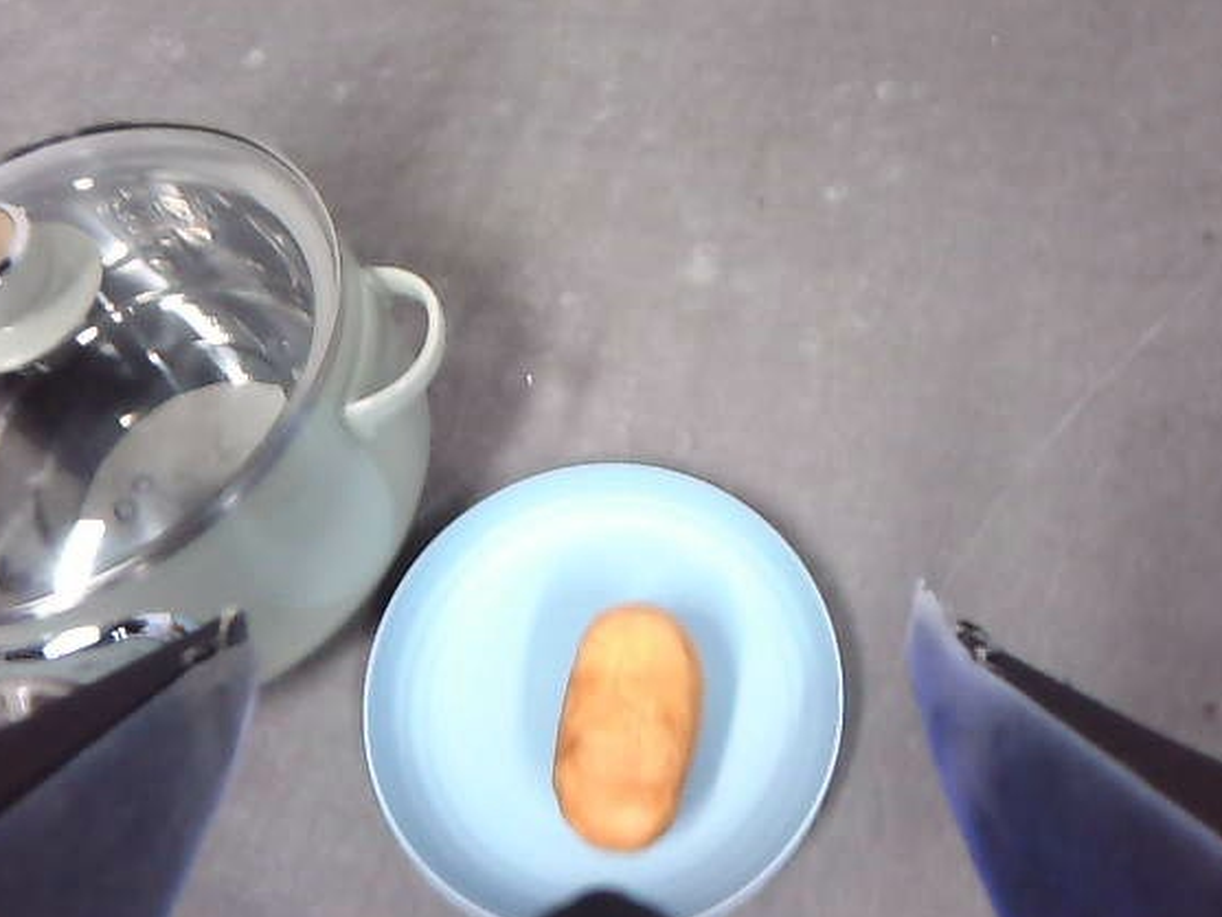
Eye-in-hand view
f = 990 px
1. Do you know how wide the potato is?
Roughly 5.1 cm.
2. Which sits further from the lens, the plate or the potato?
The plate.
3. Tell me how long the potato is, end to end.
Roughly 9.1 cm.
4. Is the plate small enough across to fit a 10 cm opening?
Nope.
